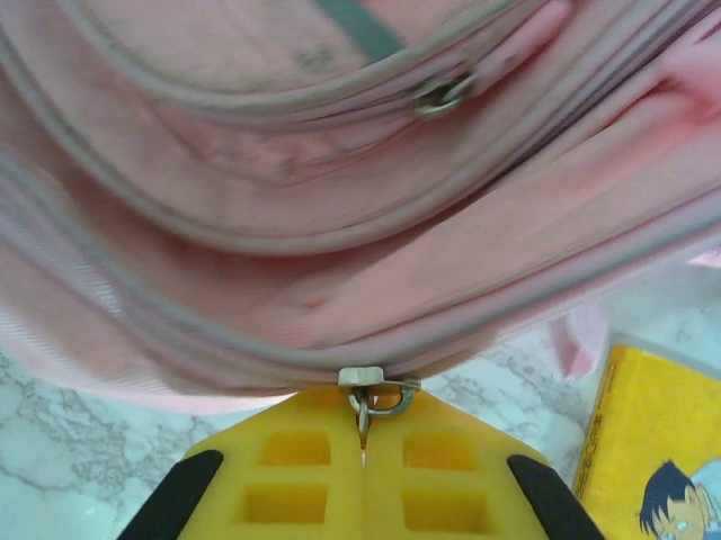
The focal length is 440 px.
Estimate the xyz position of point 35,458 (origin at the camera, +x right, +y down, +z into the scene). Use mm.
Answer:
(-141, 83, 190)

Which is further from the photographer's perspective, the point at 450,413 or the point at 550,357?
the point at 550,357

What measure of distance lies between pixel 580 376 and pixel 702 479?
2.94 inches

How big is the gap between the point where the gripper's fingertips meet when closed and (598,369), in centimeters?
18.9

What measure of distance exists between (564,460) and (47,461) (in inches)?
9.59

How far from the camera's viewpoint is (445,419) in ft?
0.241

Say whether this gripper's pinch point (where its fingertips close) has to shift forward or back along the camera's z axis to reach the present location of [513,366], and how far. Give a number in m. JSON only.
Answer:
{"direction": "forward", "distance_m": 0.132}

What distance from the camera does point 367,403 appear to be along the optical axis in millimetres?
79

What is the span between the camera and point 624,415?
0.222m

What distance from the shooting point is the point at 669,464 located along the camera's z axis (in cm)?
21.9

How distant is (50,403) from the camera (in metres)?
0.194

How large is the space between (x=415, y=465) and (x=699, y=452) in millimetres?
230

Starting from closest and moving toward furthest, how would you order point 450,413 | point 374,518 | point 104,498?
point 374,518 → point 450,413 → point 104,498

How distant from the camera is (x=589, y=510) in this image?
0.211 metres

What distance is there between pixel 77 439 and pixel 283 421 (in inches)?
6.76

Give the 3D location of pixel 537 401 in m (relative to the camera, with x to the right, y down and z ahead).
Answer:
(0.092, 0.069, 0.226)

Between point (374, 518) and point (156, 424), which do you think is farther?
point (156, 424)

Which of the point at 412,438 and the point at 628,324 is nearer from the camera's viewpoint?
the point at 412,438

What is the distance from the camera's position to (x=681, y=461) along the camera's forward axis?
0.220m

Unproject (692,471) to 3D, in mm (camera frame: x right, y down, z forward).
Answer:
(167, 103, 219)

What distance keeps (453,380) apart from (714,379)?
139 mm

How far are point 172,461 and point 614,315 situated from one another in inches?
9.29

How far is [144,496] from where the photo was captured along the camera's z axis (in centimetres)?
19.4

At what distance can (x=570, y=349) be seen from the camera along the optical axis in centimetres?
23.3

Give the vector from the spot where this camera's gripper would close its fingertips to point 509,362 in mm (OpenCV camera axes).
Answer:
(77, 19, 132)

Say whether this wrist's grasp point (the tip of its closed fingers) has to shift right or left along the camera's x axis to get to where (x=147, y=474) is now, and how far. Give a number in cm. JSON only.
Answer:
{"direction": "left", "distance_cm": 9.6}

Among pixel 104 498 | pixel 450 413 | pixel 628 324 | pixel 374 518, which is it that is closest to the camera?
pixel 374 518
